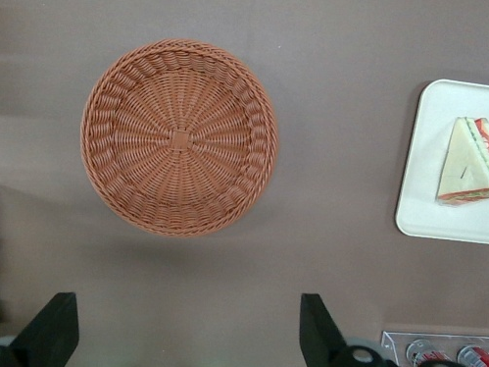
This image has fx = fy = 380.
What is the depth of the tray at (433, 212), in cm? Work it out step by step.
True size: about 26.8 cm
Edge pixels: (461, 240), (478, 84)
Size in the image = sqrt((478 - 461)^2 + (240 - 84)^2) = 157 px
Depth = focal length * true size / size in the image = 380 * 26.8 / 157 = 64.9 cm
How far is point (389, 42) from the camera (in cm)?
60.6
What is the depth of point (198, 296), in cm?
67.0
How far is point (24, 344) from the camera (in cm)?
11.2
